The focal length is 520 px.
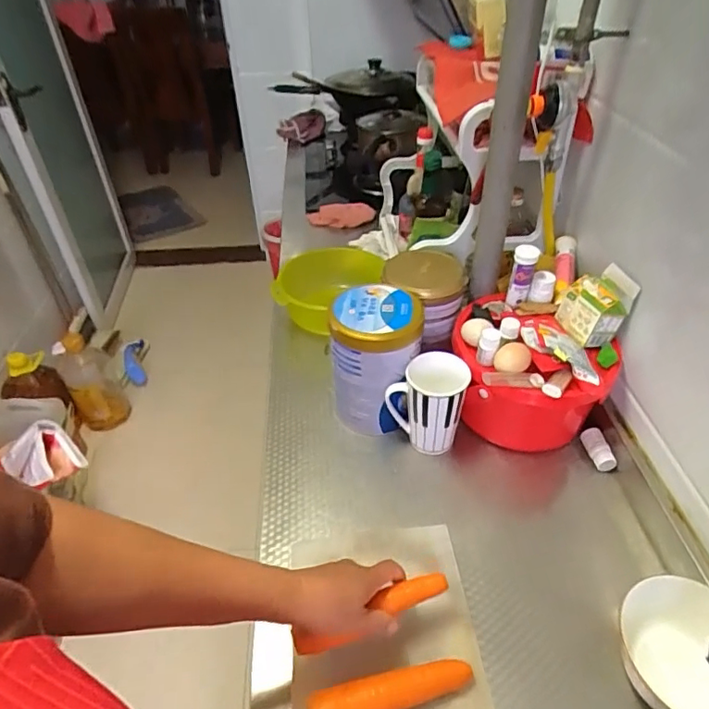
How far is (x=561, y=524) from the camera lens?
27.62 inches

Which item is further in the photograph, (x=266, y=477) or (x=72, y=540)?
(x=266, y=477)

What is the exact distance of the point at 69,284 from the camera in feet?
6.912

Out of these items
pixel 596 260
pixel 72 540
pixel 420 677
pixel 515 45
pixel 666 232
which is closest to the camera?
pixel 72 540

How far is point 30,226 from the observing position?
188.6 centimetres

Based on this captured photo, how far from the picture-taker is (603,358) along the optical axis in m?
0.700

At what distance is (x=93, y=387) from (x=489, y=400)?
154.1cm

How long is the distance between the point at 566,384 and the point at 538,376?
0.040 meters

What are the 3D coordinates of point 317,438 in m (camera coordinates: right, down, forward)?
(-0.054, 0.126, 0.790)

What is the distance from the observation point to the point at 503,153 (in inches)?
27.36

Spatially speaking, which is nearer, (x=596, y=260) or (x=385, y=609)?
(x=385, y=609)

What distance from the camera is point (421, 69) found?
42.79 inches

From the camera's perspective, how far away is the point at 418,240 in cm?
91.7

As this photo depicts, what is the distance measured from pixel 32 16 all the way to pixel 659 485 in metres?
2.416

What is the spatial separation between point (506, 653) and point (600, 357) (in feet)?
1.280

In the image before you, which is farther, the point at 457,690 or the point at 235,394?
the point at 235,394

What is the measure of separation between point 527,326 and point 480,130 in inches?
12.48

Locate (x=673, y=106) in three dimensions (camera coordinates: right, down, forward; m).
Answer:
(0.417, -0.324, 0.671)

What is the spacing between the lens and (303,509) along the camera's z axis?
70.2 centimetres

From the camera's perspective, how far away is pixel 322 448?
77.5 centimetres

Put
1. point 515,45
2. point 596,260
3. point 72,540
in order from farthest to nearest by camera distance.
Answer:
point 596,260 > point 515,45 > point 72,540

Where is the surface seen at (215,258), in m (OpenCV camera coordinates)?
(-0.737, -0.508, 2.817)

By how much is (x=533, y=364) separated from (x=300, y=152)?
4.917 ft
